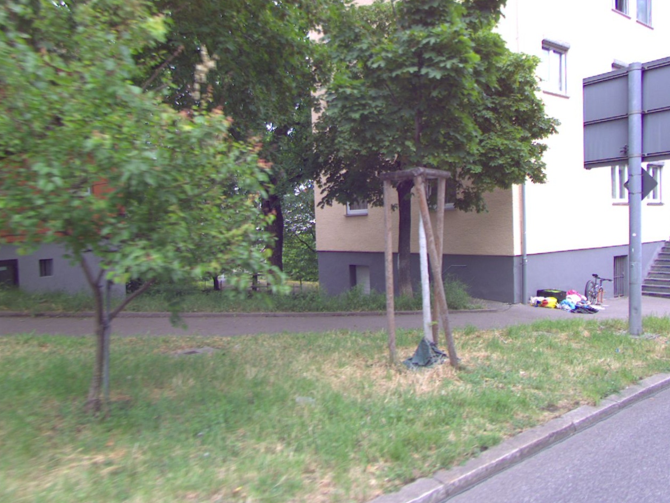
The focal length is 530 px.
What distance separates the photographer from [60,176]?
3.39m

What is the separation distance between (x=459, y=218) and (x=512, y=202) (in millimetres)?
1601

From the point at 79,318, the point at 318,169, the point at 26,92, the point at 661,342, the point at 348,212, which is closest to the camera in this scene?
the point at 26,92

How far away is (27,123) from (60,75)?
64 centimetres

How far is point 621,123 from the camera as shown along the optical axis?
29.9 feet

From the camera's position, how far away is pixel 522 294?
12.9m

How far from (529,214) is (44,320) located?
10762mm

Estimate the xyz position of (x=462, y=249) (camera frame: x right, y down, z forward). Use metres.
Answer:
(3.33, -0.05, 13.96)

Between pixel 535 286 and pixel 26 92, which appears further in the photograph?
pixel 535 286

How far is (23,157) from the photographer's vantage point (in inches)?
124

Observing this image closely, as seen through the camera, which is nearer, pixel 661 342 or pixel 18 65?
pixel 18 65

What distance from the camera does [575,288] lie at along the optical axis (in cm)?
1337

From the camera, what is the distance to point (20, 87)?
2.93 meters

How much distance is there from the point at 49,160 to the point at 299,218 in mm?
35552

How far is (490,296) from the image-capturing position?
1345 cm

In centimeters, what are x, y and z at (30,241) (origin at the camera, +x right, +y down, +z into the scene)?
(-194, -6, 326)

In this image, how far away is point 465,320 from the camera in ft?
33.7

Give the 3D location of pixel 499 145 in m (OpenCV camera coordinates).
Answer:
(2.93, -1.81, 9.54)

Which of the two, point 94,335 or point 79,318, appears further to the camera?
point 79,318

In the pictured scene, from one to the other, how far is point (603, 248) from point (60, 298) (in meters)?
14.2

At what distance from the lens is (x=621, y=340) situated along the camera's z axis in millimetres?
7906

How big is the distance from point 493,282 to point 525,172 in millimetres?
4197

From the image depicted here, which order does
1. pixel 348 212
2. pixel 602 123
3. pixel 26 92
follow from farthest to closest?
pixel 348 212, pixel 602 123, pixel 26 92
